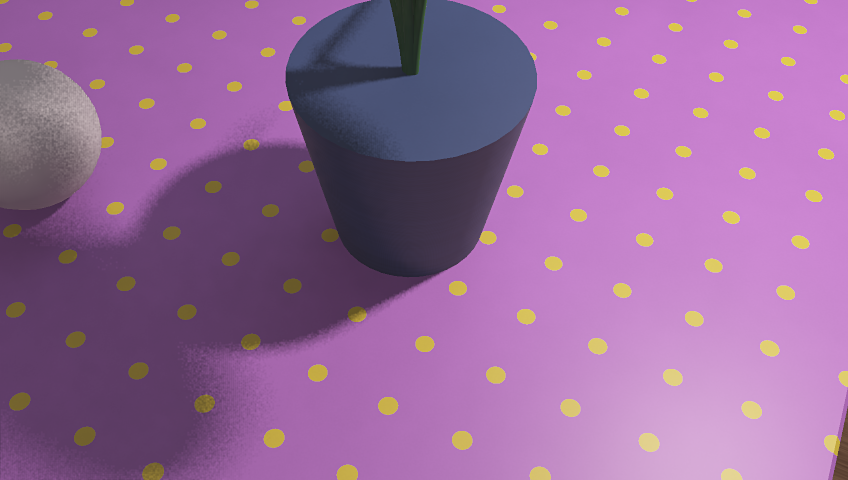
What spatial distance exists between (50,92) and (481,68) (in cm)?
18.3

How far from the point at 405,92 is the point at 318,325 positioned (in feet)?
0.349

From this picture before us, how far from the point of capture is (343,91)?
32.9 centimetres

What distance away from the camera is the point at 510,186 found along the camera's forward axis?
0.420 meters

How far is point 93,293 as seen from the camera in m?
0.375

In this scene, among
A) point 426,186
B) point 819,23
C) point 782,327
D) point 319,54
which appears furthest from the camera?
point 819,23

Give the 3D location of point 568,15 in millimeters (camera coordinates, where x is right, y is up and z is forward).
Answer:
(85, 131, 507)

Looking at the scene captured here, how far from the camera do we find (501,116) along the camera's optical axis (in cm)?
32.2

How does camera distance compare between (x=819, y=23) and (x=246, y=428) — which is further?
(x=819, y=23)

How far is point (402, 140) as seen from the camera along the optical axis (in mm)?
313

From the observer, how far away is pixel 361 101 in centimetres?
32.6

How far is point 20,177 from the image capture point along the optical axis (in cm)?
36.4

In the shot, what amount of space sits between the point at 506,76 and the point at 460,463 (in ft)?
0.491

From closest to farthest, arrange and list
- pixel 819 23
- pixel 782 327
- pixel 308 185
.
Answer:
1. pixel 782 327
2. pixel 308 185
3. pixel 819 23

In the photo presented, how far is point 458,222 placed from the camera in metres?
0.353

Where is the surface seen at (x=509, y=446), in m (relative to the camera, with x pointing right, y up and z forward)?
(0.033, -0.080, 0.334)

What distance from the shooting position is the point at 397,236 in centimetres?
35.3

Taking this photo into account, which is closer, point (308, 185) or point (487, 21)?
point (487, 21)

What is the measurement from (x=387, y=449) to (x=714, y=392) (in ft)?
0.440

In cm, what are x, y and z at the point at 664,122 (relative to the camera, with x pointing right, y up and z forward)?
(12.5, 6.1, 45.1)

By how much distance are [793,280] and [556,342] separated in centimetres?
11.5

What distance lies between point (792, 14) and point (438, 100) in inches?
11.54

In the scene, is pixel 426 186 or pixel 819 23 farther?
pixel 819 23
